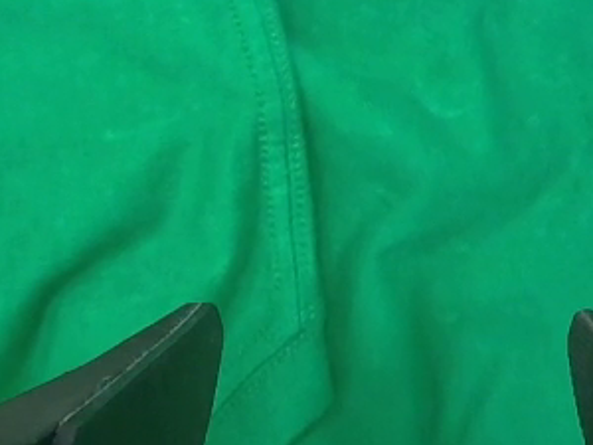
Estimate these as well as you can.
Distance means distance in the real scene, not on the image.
Euclidean distance point (378, 129) to point (147, 256) = 65 millimetres.
estimated depth of point (147, 256) = 196 millimetres.
point (416, 200) depth value = 197 millimetres.
point (378, 129) distance from lens = 194 millimetres.
depth to point (340, 444) = 203 millimetres.
viewer distance to point (568, 76) = 207 millimetres.
estimated 3D distance, point (329, 390) to point (340, 444) = 15 millimetres.
measured depth of point (507, 335) = 203 millimetres.
